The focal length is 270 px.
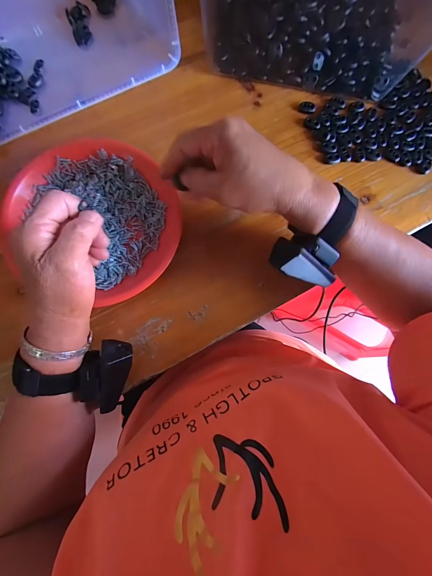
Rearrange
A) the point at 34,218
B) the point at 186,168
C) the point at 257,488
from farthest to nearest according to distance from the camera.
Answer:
the point at 186,168
the point at 34,218
the point at 257,488

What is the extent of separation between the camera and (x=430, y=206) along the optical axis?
36.6 centimetres

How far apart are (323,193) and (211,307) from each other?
0.562 feet

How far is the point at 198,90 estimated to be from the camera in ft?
1.205

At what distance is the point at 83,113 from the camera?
0.352 m

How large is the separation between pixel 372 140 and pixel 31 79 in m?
0.454

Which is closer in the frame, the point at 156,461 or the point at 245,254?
the point at 156,461

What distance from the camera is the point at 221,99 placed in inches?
14.54

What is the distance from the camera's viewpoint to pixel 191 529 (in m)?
0.171

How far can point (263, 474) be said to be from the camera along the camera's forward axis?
0.177 m

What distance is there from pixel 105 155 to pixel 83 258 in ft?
0.593

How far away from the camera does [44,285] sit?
0.665ft

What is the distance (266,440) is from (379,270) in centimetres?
18.4

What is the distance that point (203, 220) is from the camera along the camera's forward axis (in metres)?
0.347

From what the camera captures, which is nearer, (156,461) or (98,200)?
(156,461)

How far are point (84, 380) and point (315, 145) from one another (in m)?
0.390

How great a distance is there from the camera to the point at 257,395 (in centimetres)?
23.0

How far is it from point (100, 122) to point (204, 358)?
344 mm

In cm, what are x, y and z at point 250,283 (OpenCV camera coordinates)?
(4.3, -0.5, 33.4)

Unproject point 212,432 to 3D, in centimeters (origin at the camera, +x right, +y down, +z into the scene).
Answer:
(-0.3, 11.8, 22.0)

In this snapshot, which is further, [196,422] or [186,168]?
[186,168]

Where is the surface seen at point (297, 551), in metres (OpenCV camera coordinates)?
(0.044, 0.142, 0.145)

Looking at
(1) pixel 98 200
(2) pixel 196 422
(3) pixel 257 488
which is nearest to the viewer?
(3) pixel 257 488
